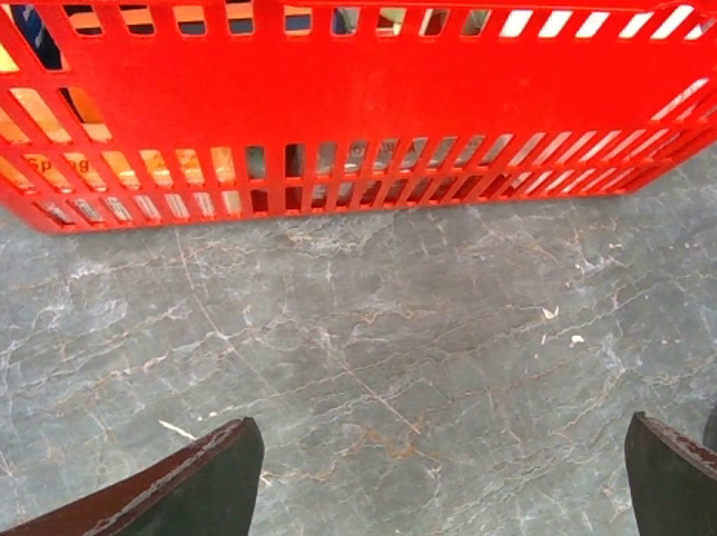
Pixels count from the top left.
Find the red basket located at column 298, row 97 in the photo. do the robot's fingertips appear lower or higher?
lower

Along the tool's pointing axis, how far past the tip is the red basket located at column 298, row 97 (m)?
0.165

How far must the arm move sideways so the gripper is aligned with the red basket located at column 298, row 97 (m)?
left: 0.058

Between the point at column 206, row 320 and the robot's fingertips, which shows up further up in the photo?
the point at column 206, row 320

